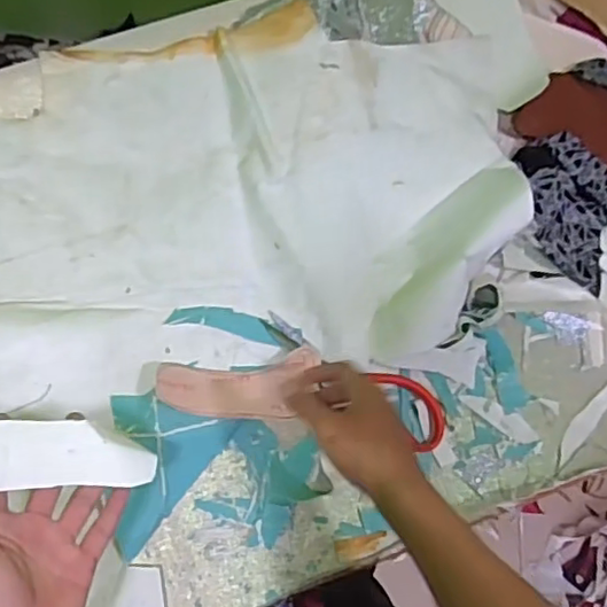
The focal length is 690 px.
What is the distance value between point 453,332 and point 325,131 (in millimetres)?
239

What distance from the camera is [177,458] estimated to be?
651mm

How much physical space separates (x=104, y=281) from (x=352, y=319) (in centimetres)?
25.4

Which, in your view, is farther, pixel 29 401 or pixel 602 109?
pixel 602 109

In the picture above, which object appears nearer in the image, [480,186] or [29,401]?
[29,401]

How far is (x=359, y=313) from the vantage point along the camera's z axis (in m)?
0.721

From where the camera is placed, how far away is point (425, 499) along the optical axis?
0.477 m

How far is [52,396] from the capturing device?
0.661 m

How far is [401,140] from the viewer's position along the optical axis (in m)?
0.763

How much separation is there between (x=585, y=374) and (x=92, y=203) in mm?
546

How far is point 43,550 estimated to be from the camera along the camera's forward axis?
45.4 centimetres

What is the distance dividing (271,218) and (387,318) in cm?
15.6

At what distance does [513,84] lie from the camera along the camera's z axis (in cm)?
79.5

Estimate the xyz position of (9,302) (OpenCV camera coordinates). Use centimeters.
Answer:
(-29.0, 0.0, 66.9)

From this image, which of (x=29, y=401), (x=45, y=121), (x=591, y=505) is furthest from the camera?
(x=591, y=505)

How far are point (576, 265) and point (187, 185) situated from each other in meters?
0.415

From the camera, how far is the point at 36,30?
1542mm

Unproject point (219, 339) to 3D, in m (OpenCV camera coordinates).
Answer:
(-0.086, 0.038, 0.697)

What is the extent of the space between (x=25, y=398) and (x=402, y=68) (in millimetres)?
518

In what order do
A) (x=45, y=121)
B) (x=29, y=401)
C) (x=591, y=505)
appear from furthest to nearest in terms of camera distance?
(x=591, y=505)
(x=45, y=121)
(x=29, y=401)

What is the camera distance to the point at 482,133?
791 millimetres

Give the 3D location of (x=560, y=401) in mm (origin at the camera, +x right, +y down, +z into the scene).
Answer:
(269, 107, 747)
